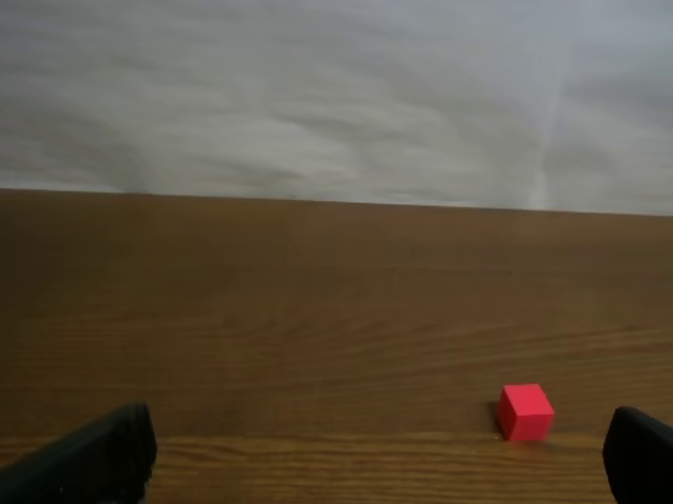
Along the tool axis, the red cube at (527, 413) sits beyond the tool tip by 6.3 in.
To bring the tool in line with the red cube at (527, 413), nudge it right.
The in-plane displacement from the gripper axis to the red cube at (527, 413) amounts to 3.5 in to the right and 5.8 in down.
